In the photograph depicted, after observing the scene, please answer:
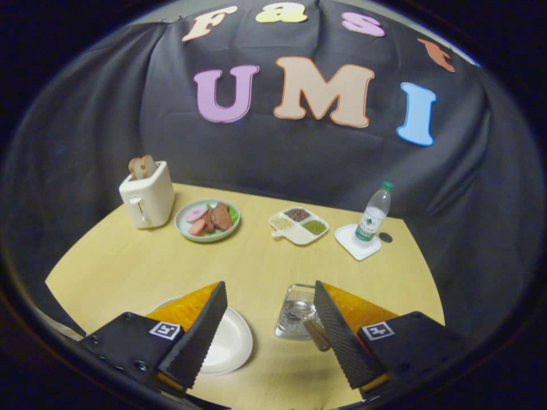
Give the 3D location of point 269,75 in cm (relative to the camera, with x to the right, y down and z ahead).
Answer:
(-1.7, -50.6, 48.5)

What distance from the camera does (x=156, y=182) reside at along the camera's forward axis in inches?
18.53

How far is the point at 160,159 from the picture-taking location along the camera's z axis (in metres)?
0.784

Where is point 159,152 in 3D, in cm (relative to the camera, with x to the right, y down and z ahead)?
(-55.5, -29.8, 76.0)

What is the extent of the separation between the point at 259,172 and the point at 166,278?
539mm

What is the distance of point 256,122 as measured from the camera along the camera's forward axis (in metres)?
0.602

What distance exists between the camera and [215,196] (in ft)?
2.354

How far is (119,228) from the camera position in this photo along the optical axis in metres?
0.489

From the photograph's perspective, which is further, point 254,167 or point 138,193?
point 254,167

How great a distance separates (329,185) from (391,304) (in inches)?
20.27

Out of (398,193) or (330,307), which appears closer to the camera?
(330,307)

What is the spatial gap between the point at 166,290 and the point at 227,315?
0.161 meters

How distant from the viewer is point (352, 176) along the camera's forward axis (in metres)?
0.635

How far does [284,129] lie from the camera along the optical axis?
598 mm

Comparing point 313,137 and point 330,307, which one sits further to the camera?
point 313,137

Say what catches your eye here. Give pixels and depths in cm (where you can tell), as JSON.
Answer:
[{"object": "white plate", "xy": [231, 344], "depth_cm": 23.5}, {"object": "wire cutlery holder", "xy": [296, 313]}, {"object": "table", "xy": [262, 267], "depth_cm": 42.8}]

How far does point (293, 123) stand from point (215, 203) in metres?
0.413

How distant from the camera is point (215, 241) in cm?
49.4
